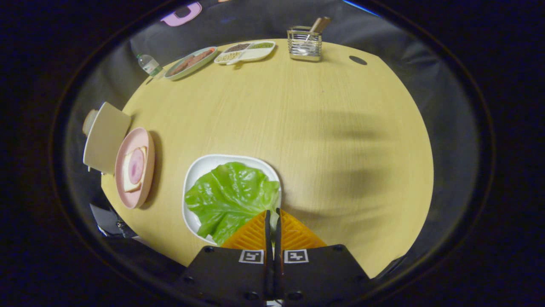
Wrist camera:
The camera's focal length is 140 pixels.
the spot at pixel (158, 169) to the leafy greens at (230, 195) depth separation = 4.3 cm.
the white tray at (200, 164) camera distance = 18.0 cm.
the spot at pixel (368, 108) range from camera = 20.3 cm.
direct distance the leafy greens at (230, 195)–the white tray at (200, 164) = 7.2 cm.
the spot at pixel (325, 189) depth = 16.9 cm.
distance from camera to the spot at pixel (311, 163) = 18.0 cm.
